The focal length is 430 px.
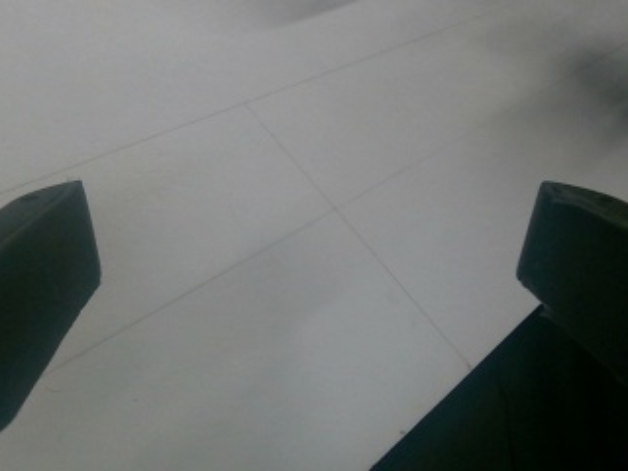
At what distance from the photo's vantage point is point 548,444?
0.684 ft

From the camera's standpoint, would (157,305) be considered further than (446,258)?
No

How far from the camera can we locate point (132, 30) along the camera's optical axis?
27.8cm

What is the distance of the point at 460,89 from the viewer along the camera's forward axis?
0.331 metres

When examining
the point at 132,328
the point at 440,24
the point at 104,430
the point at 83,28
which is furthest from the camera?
the point at 440,24

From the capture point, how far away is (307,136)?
0.268 meters

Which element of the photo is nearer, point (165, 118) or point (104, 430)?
point (104, 430)

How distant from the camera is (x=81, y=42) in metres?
0.261

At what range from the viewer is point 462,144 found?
30.0 cm

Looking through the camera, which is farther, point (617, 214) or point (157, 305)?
point (157, 305)

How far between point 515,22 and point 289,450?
41.2 cm

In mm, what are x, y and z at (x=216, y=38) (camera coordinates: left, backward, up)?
(68, -294, 139)

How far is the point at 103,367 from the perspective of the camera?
172mm

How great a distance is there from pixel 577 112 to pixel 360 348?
28.1cm

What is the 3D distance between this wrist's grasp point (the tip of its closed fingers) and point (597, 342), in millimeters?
66

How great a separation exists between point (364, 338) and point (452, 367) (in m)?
0.046

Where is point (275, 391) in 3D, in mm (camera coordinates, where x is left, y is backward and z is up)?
(17, -187, -69)

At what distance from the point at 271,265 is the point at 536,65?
0.306 m

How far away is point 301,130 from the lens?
26.9 cm

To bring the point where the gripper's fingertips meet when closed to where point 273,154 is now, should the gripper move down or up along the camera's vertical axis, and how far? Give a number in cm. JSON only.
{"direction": "up", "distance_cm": 4.4}

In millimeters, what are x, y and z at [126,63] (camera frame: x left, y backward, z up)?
(119, -262, 109)

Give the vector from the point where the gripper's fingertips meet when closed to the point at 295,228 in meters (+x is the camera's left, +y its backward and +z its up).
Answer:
(0.007, -0.124, -0.001)

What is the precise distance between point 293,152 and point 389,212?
68 millimetres

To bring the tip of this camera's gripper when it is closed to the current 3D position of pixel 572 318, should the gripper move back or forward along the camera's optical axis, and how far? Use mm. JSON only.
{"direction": "back", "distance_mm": 23}

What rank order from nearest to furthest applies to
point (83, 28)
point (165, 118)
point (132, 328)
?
point (132, 328) → point (165, 118) → point (83, 28)

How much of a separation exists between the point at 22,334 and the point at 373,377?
0.545 ft

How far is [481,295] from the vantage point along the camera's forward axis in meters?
0.241
